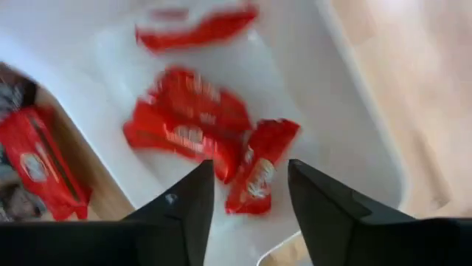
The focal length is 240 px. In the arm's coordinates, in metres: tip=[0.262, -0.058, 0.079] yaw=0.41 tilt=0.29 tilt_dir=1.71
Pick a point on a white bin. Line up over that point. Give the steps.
White bin: at (68, 43)
Where the gripper would land: (241, 150)
Offset right in the image ≈ -0.124 m
Offset up in the image ≈ 0.074 m
Image right, in the arm's axes = (cos(yaw), sin(yaw)) = (cos(0.41), sin(0.41)) = (0.917, 0.399)
Image up, in the arm's axes = (-sin(yaw), cos(yaw)) = (-0.399, 0.917)
Move = offset right × image right + offset up × image up = -0.124 × (0.917, 0.399) + 0.074 × (-0.399, 0.917) = (-0.143, 0.018) m
Target = tip + move = (0.262, -0.058) + (-0.143, 0.018) = (0.119, -0.040) m
Length of the move = √((-0.143)² + 0.018²) = 0.144 m
Already lined up (within 0.02 m)? 0.144 ≥ 0.02, so no
